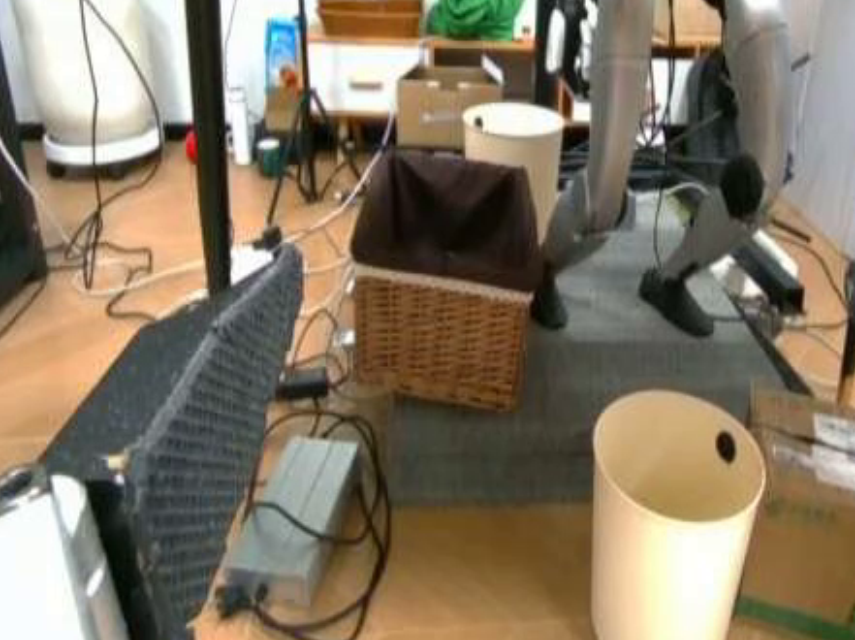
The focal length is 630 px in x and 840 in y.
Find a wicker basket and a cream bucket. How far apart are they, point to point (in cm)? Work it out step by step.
Wicker basket: at (448, 288), depth: about 105.6 cm
Cream bucket: at (673, 530), depth: about 74.5 cm
Gap across the image: about 36.2 cm
Depth gap = 105.6 - 74.5 = 31.1 cm
Total distance = sqrt(gap across the image^2 + depth gap^2) = sqrt(36.2^2 + 31.1^2) = 47.7 cm
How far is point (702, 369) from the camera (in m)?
1.286
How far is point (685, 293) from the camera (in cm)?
141.9
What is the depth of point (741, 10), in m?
1.141
